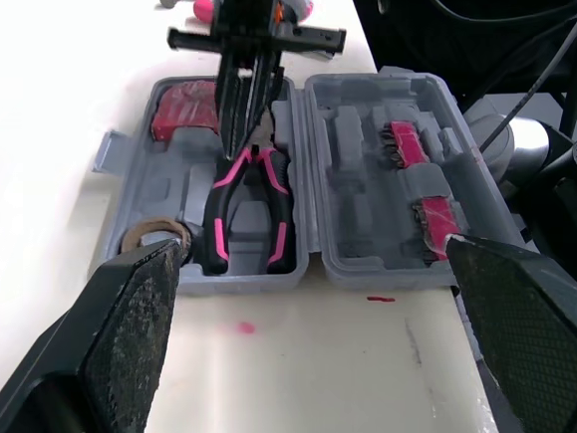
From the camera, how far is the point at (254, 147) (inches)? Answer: 10.8 in
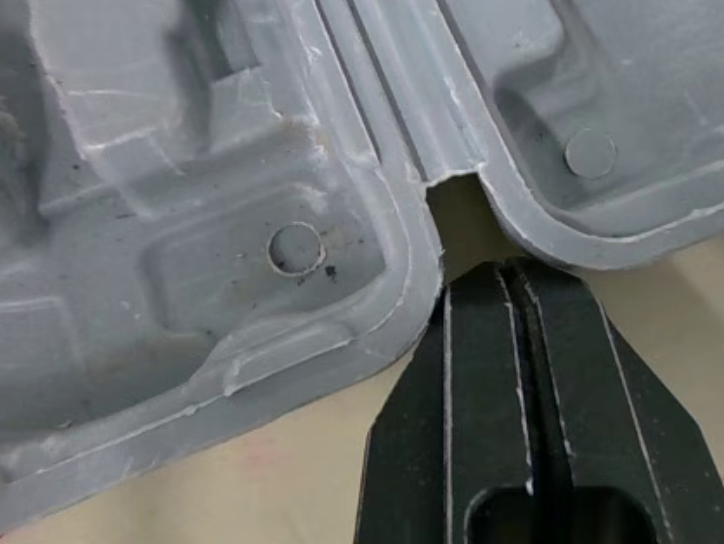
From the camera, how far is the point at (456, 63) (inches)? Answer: 3.6 in
